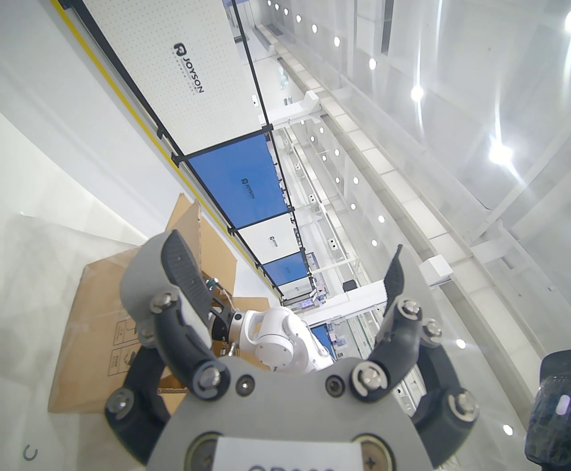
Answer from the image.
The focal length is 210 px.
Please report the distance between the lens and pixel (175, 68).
70.0 in, roughly.

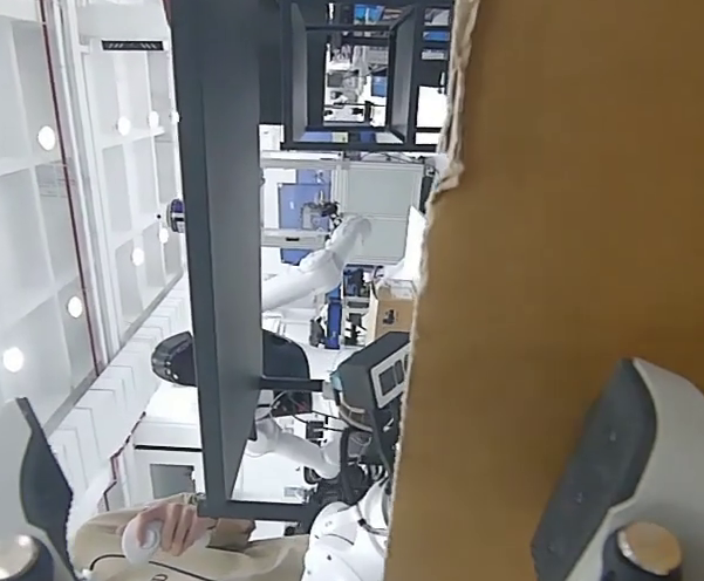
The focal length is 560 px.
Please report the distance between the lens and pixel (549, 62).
3.9 in, roughly.

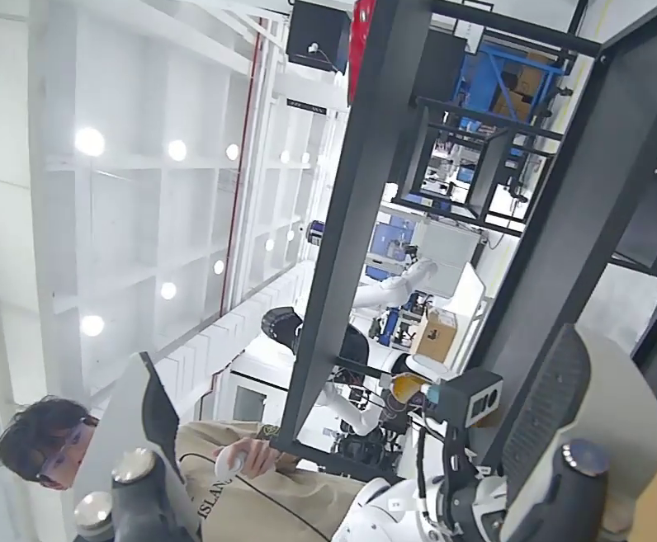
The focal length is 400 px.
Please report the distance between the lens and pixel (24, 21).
129.3 in, roughly.

